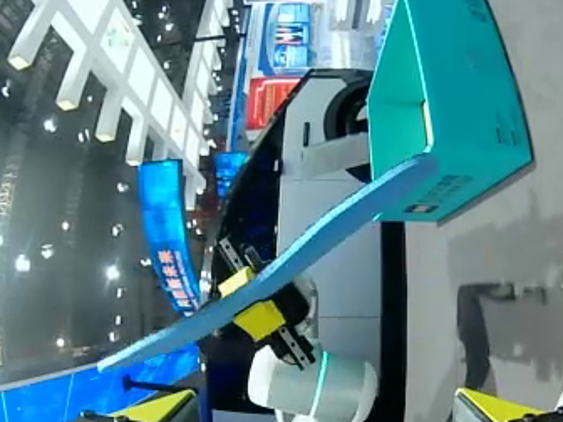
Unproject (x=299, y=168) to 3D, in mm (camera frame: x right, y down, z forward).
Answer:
(134, -341, 2817)

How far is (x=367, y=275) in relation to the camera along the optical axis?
262.1cm

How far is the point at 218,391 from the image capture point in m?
2.62

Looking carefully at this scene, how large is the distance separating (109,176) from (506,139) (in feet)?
22.07

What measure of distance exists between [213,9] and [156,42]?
1504 mm

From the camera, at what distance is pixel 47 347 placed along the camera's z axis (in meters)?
4.51

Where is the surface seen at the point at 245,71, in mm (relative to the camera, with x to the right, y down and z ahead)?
(-810, -2968, 7111)

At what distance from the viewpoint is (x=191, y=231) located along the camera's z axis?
660.0 cm

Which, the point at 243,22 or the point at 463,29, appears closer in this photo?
the point at 463,29

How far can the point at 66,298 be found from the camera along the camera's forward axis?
5.01 m

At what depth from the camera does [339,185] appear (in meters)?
2.78

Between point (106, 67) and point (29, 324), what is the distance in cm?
456.2

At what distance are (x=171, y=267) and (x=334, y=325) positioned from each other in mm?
4695

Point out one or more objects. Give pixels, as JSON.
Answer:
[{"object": "insole", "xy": [285, 262]}]

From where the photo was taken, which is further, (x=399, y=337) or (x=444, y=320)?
(x=399, y=337)

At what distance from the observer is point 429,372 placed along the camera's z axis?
685 millimetres

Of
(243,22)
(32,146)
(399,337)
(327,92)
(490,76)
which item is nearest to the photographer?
(490,76)

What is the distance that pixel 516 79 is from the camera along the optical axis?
378 mm
